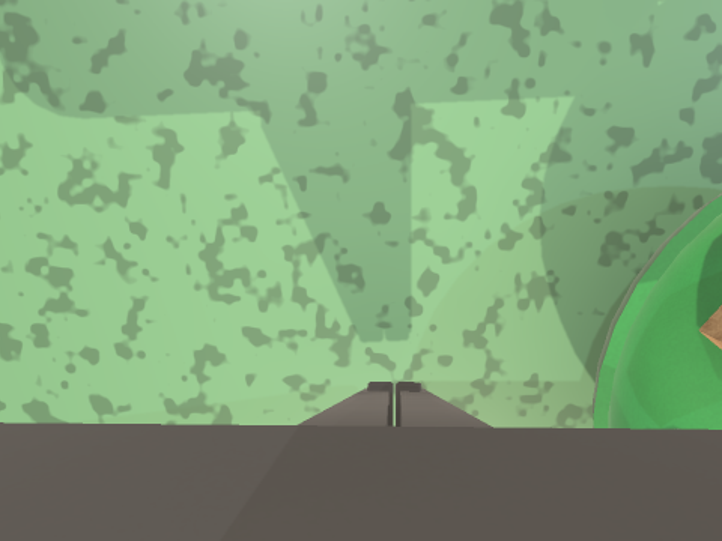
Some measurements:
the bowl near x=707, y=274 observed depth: 4.8 inches.
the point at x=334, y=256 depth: 5.1 inches.
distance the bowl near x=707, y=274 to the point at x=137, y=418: 5.7 inches.
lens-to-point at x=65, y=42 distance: 4.8 inches.
